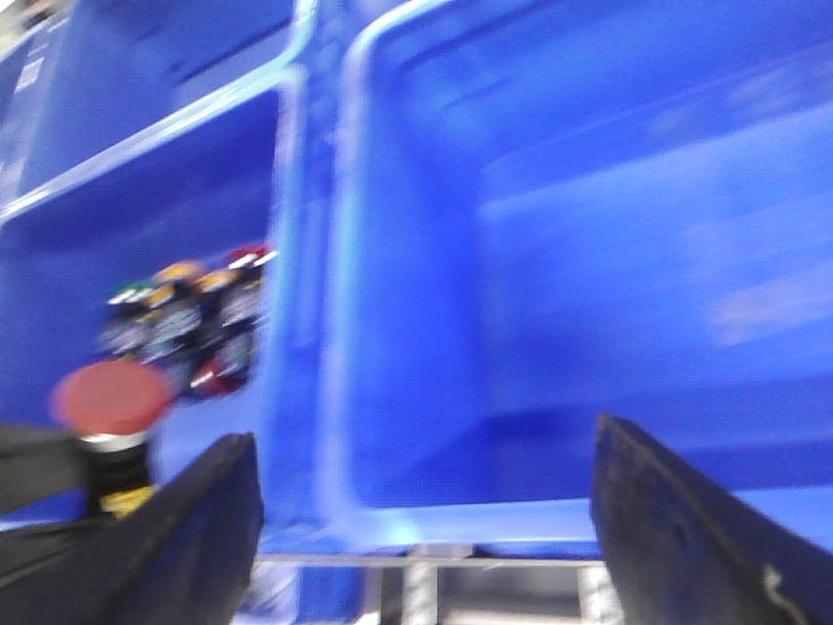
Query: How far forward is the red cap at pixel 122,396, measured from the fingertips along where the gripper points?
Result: Roughly 0.116 m.
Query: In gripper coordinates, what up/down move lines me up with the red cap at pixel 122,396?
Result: Shift 0.048 m down.
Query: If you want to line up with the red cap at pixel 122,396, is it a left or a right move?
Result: That's left.
